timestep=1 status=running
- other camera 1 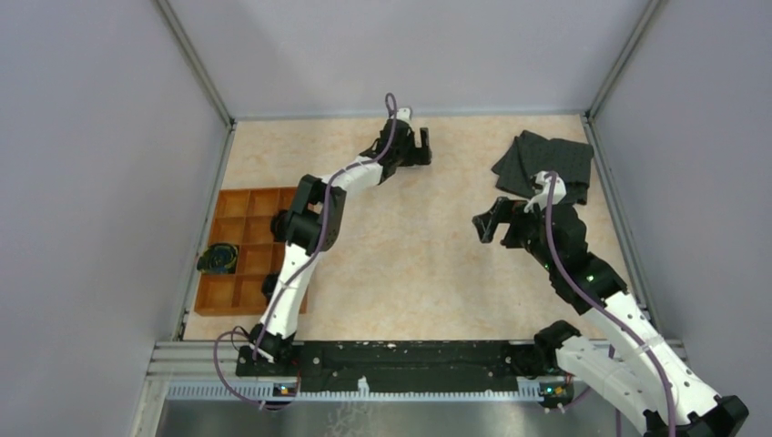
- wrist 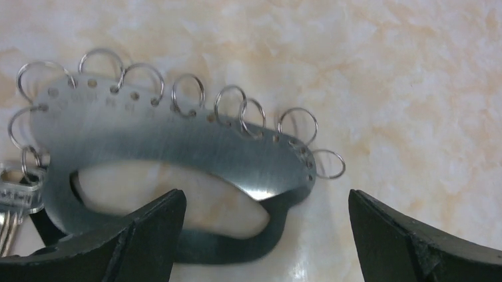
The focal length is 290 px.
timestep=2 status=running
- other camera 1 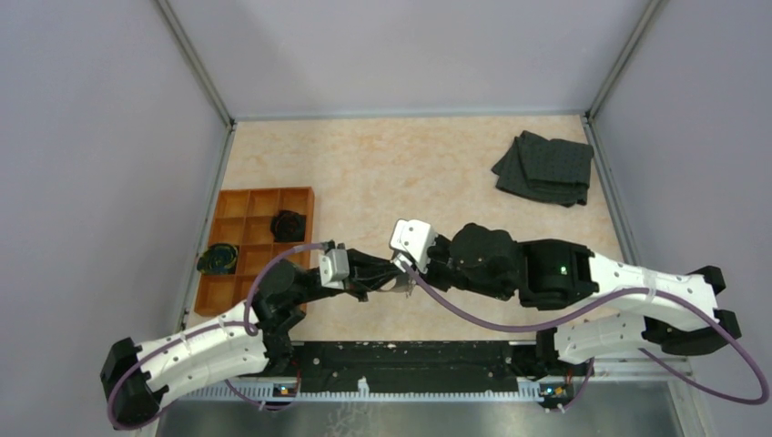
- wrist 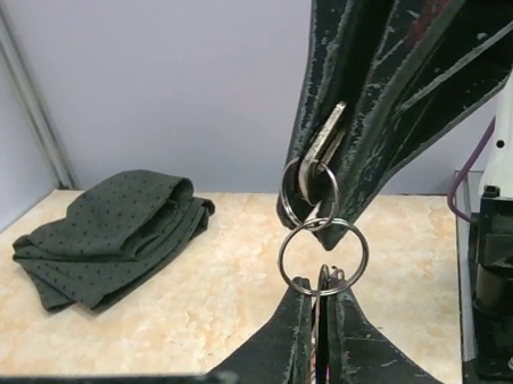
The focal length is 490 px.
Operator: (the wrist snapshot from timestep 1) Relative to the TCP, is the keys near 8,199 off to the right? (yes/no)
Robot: no
